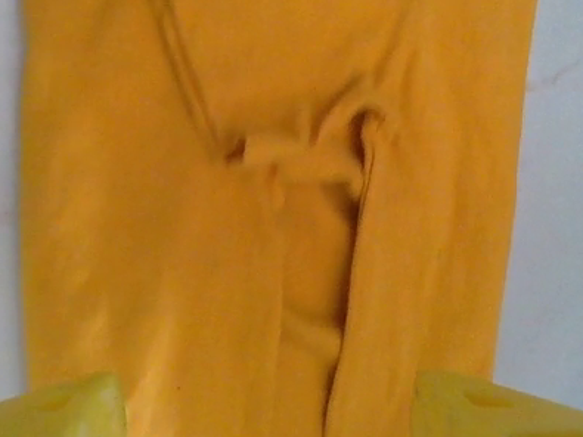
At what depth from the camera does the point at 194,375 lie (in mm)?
204

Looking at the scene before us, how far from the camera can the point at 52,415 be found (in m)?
0.076

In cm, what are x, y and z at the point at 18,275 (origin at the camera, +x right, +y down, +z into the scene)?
(-8.6, 1.8, 17.8)

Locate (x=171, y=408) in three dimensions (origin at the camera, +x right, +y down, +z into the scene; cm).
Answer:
(-4.2, 6.6, 20.3)

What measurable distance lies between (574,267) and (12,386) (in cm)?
29.4

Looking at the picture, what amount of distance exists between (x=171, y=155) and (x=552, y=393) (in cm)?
27.8

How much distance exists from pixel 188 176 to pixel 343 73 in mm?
74

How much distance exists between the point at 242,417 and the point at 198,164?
0.312 feet

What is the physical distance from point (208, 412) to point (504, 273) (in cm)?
16.6

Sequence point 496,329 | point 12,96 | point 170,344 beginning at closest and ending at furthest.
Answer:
point 12,96 < point 170,344 < point 496,329

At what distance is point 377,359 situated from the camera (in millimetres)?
246

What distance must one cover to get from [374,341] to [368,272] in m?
0.030

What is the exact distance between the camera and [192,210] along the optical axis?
0.194 metres

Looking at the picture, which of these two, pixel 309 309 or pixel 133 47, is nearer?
pixel 133 47

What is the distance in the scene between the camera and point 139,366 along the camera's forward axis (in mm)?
194

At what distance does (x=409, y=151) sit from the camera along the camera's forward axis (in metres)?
0.244

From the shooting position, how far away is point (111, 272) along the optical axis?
18.5cm

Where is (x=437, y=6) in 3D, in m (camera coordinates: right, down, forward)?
(0.061, -0.089, 0.241)

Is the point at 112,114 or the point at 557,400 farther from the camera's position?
the point at 557,400

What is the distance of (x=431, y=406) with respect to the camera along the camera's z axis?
0.086 m

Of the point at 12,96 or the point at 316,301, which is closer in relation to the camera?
the point at 12,96

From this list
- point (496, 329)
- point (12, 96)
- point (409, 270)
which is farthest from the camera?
point (496, 329)

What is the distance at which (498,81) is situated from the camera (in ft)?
0.888
